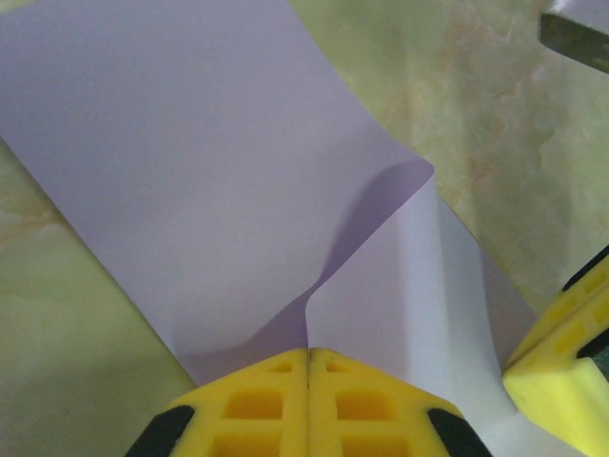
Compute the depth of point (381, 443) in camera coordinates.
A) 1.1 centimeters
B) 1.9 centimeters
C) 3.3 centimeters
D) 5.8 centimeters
D)
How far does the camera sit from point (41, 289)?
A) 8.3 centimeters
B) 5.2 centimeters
A)
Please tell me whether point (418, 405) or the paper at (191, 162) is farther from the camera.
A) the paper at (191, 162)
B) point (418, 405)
A)
